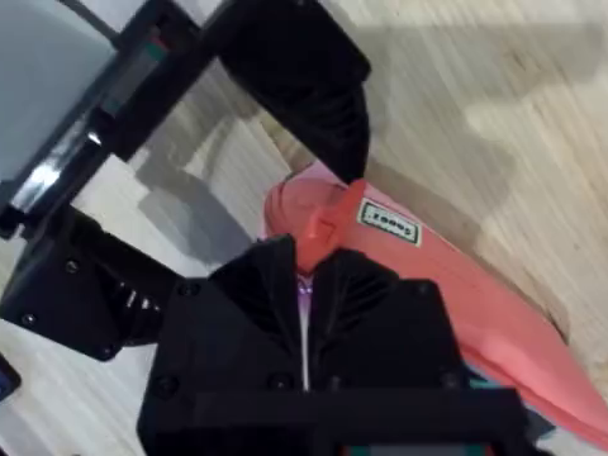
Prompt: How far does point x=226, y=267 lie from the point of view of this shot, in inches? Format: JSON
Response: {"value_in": 6.9}

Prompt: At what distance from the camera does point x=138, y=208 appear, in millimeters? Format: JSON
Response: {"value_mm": 323}

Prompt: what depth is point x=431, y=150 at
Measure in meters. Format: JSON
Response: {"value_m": 0.284}

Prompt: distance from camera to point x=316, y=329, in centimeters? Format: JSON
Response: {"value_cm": 15.9}

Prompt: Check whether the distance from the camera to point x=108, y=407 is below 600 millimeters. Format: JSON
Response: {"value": true}

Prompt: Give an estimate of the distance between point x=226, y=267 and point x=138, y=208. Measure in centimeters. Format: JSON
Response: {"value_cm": 17.3}

